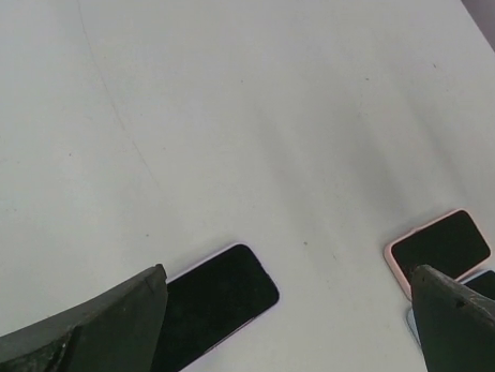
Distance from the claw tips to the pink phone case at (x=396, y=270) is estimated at 34.3 centimetres.
